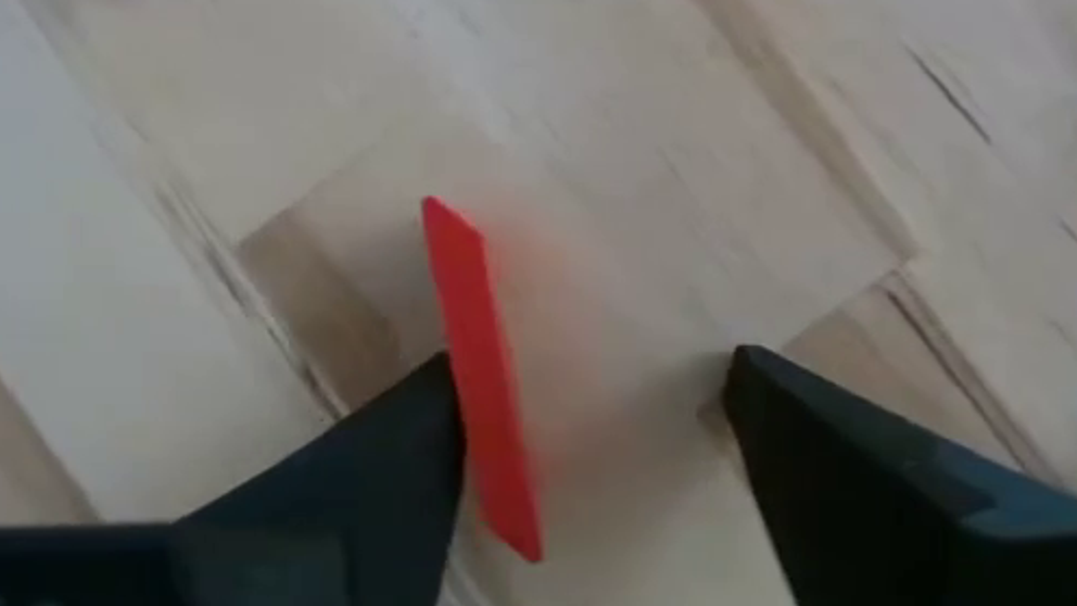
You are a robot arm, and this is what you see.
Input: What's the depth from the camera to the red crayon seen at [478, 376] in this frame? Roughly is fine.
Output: Its depth is about 0.09 m.
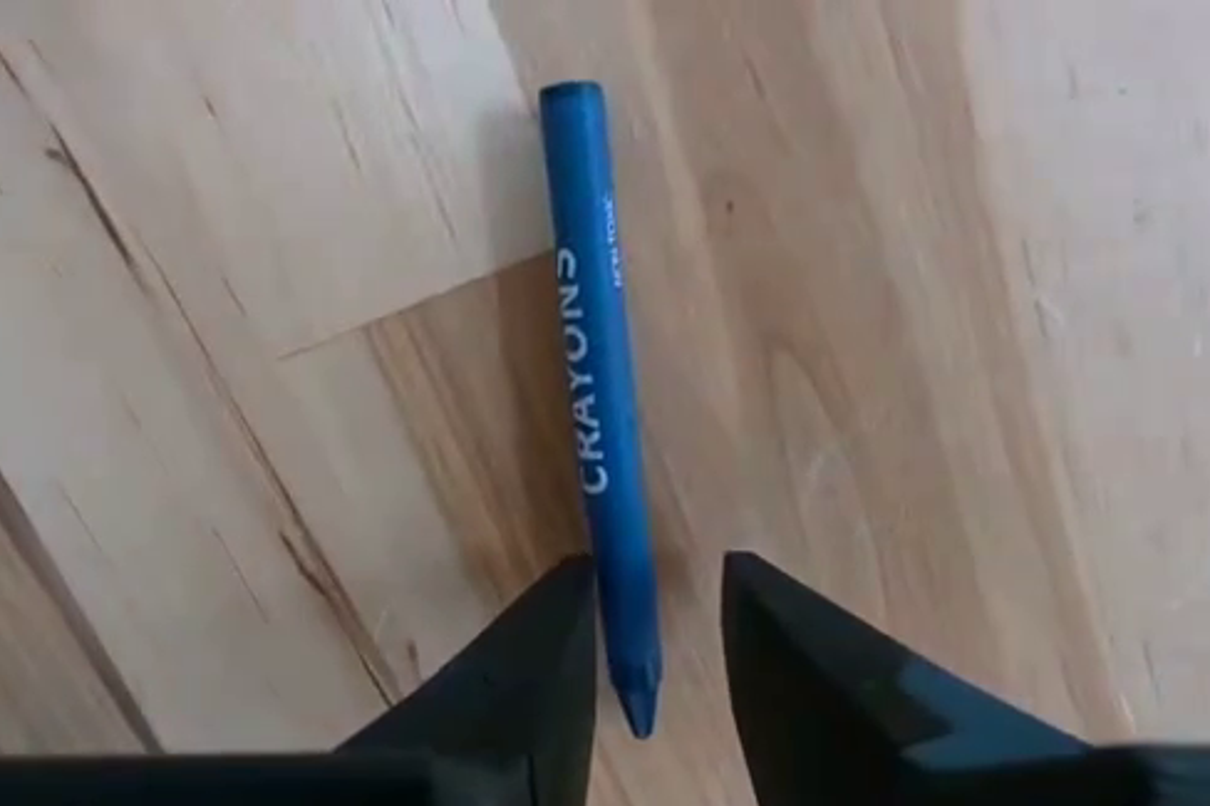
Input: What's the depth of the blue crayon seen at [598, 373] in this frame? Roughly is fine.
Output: Its depth is about 0.10 m.
